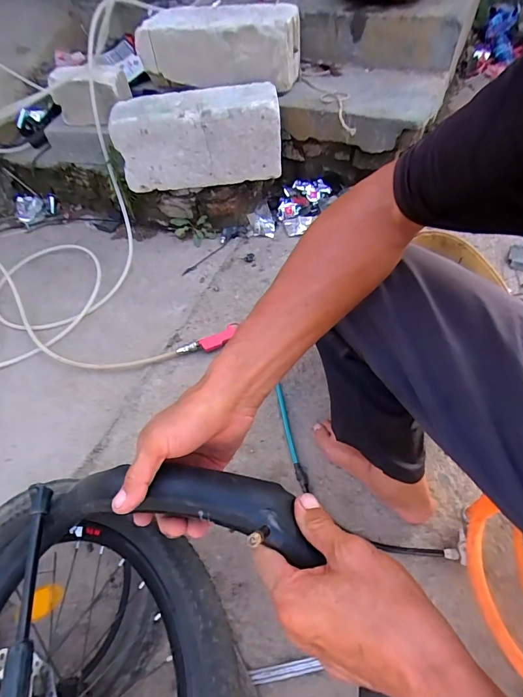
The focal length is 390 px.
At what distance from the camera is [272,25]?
985 millimetres

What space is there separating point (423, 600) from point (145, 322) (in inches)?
34.83

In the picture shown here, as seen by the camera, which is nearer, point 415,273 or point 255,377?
point 255,377

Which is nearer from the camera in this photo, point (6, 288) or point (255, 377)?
point (255, 377)

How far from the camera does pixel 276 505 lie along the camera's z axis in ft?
0.97

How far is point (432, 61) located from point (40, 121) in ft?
3.91

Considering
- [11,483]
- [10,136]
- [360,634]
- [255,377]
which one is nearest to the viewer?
[360,634]

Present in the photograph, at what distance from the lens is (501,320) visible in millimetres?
406

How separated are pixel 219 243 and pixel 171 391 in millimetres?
473

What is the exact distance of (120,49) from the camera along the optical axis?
1156 mm

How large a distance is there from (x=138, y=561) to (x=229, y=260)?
798 mm

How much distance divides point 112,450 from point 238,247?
2.088 ft

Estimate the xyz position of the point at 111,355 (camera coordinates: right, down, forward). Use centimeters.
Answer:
(-35.7, 1.8, 92.3)

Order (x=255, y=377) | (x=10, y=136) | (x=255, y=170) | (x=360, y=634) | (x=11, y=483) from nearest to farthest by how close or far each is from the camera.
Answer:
(x=360, y=634) → (x=255, y=377) → (x=11, y=483) → (x=255, y=170) → (x=10, y=136)

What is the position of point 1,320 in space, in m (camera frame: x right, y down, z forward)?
(-0.687, -0.075, 1.021)

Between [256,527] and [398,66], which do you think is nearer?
[256,527]

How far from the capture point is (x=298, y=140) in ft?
3.63

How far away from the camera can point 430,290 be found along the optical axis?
1.334 feet

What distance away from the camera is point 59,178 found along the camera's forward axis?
122.1cm

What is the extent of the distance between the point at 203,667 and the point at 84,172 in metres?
1.26

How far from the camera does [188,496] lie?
12.14 inches

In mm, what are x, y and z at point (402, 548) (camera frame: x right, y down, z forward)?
(235, 336, 647)

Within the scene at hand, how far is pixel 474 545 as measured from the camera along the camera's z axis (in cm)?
57.3
